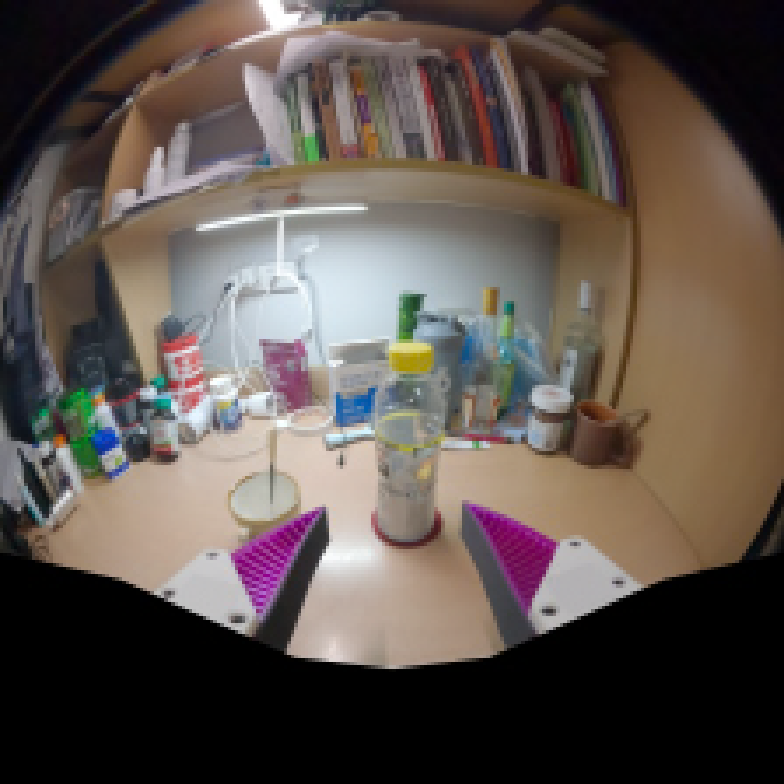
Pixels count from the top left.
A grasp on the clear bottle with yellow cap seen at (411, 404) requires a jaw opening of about 65 millimeters.
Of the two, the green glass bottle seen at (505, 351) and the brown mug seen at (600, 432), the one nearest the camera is the brown mug.
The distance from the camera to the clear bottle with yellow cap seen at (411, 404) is 270 millimeters.
